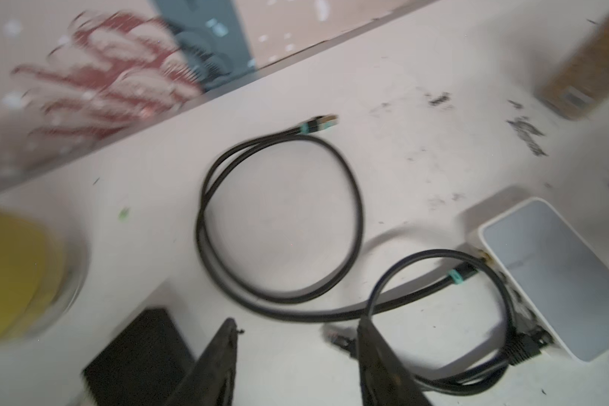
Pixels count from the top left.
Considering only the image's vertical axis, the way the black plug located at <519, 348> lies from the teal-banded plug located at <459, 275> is down.
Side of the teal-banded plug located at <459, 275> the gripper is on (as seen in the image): left
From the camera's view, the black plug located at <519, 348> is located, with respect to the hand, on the right.
